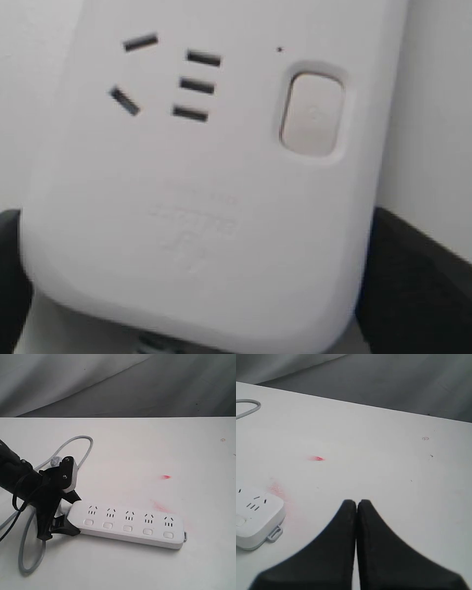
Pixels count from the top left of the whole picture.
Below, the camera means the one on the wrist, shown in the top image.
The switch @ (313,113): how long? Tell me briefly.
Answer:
Around 18mm, longest side.
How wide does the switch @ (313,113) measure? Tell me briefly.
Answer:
Just about 12mm.
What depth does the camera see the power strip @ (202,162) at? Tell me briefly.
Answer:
Maybe 108mm.
